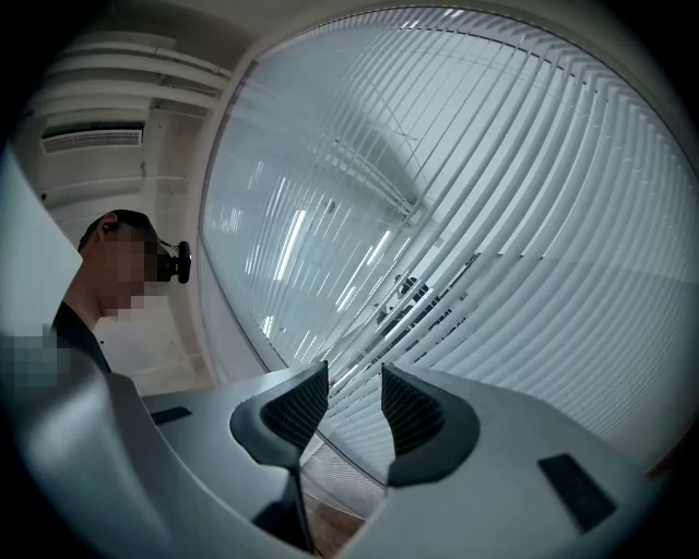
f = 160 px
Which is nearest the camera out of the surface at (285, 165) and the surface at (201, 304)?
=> the surface at (285, 165)
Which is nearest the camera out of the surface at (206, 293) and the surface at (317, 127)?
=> the surface at (317, 127)
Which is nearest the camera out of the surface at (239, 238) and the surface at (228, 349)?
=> the surface at (239, 238)
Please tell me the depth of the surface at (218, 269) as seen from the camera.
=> ~63.3 centimeters
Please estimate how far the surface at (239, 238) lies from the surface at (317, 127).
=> ~40.3 centimeters
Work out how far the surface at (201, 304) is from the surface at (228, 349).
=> ~53.7 centimeters
